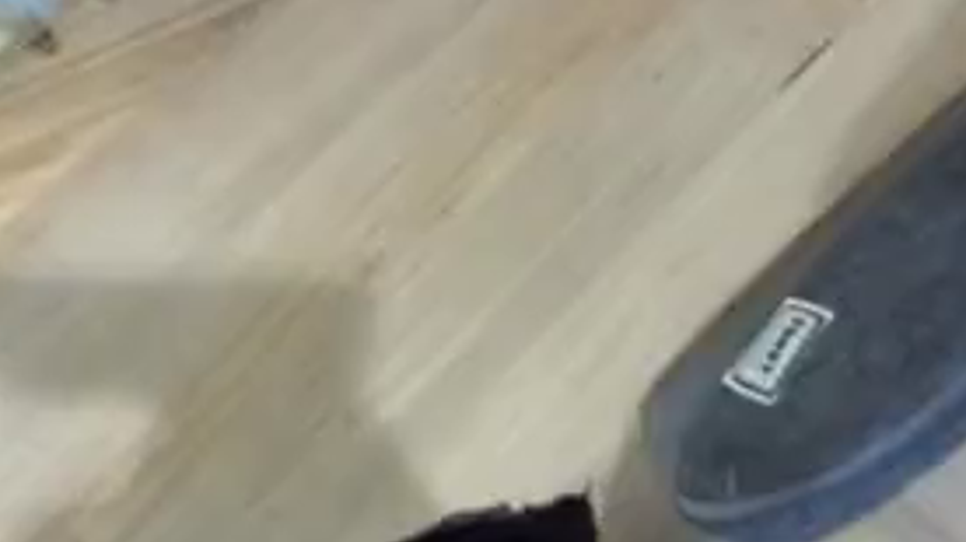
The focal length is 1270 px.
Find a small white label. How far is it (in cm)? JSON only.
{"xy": [799, 319], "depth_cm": 41.1}
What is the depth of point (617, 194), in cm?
43.7
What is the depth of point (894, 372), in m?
0.381
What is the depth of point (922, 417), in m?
0.372
